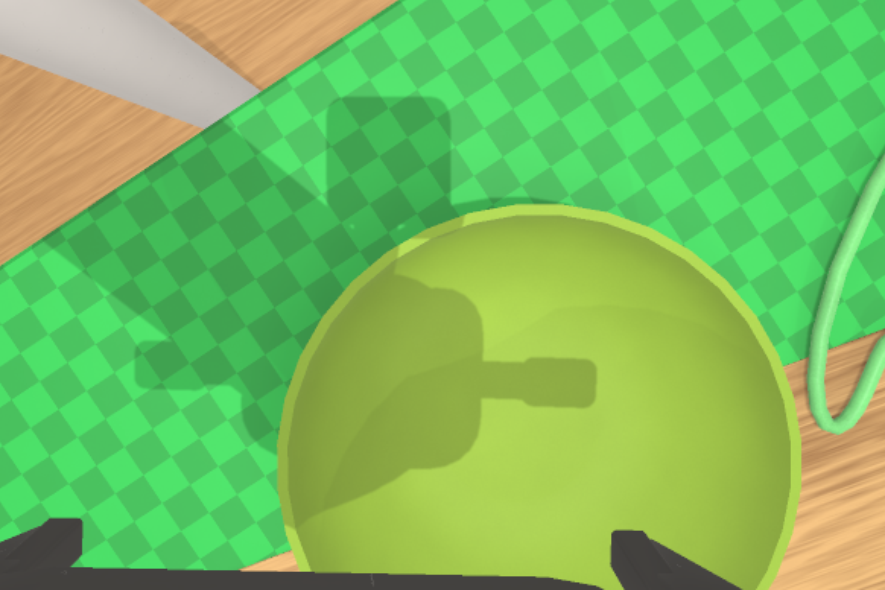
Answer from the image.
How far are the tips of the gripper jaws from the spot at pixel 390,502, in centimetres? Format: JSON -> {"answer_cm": 10.0}
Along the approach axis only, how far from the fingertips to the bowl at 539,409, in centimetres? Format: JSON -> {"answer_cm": 10.0}
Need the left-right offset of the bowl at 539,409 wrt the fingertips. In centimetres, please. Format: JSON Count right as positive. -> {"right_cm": 5.7}
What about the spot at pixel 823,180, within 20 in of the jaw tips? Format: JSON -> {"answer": true}
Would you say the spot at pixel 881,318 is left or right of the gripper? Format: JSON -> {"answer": "right"}
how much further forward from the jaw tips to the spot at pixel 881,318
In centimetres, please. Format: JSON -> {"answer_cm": 10.1}
